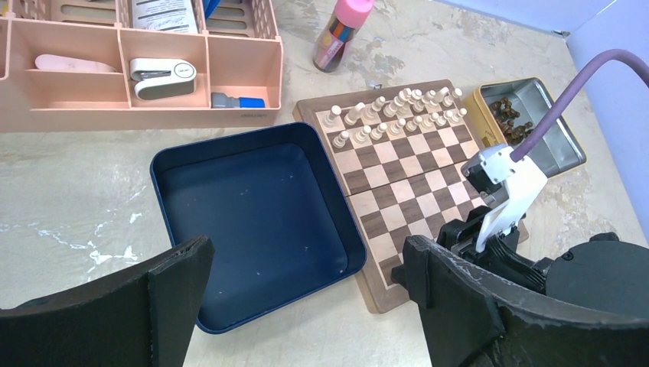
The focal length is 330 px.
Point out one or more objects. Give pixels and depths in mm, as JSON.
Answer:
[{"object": "dark blue box", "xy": [259, 206], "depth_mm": 392}]

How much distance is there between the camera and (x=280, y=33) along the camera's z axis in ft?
1.622

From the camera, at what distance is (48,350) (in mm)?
60

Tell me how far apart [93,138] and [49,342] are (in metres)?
0.366

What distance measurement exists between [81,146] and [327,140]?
0.275 metres

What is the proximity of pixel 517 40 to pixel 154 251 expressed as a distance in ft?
2.681

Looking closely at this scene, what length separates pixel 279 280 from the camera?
0.371 meters

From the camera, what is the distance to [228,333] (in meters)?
0.337

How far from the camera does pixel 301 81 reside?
47.7 centimetres

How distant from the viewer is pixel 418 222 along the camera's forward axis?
435 millimetres

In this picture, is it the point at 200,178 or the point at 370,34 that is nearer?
the point at 200,178

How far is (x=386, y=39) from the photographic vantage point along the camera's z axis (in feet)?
1.880

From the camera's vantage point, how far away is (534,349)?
0.061 meters

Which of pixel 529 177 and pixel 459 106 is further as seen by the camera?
pixel 459 106

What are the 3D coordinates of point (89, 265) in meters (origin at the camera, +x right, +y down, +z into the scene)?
(-0.232, 0.076, 0.314)

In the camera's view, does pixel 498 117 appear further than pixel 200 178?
Yes

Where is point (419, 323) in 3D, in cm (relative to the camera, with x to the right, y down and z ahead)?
(11.4, 17.2, 41.4)

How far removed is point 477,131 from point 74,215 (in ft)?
1.814
